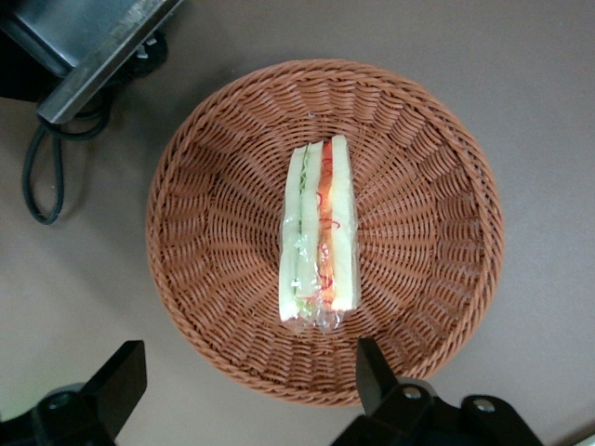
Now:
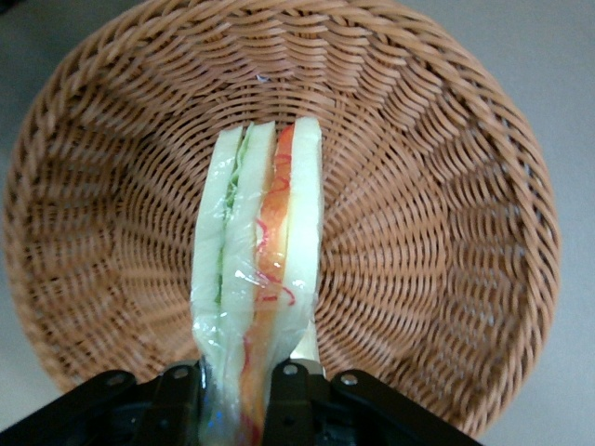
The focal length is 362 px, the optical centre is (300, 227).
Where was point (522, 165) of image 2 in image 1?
[476, 168]
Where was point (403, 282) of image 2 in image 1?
[405, 250]
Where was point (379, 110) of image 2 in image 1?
[388, 134]
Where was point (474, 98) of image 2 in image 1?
[443, 127]
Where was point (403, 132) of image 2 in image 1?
[404, 148]
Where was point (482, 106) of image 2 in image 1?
[449, 132]
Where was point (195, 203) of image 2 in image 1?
[265, 196]
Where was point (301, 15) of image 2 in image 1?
[339, 80]
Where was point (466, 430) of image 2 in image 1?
[448, 347]
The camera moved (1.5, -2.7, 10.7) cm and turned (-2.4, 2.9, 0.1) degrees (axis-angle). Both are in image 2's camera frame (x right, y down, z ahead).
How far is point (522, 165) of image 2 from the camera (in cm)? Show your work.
Same point in image 1: (476, 168)
Lens distortion: small
Without the rotation = (476, 168) rotated by (2.4, -2.9, -0.1) degrees = (455, 154)
Disparity in x = 455 - 522 = -67 px
Pixels from centre = 455 - 300 = 155 px
Depth = (focal length * move right - pixels from centre * move ahead) / disparity = (362 * 1.5 - 155 * 10.7) / (-67) = (543 - 1658.5) / (-67) = -1115.5 / (-67) = 16.6 cm
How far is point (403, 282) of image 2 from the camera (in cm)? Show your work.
Same point in image 1: (405, 250)
Lens distortion: small
Without the rotation = (405, 250) rotated by (2.4, -2.9, -0.1) degrees = (385, 234)
Disparity in y = 234 - 282 = -48 px
Pixels from centre = 234 - 227 = 7 px
Depth = (focal length * move down - pixels from centre * move ahead) / disparity = (362 * (-2.7) - 7 * 10.7) / (-48) = (-977.4 - 74.9) / (-48) = -1052.3 / (-48) = 21.9 cm
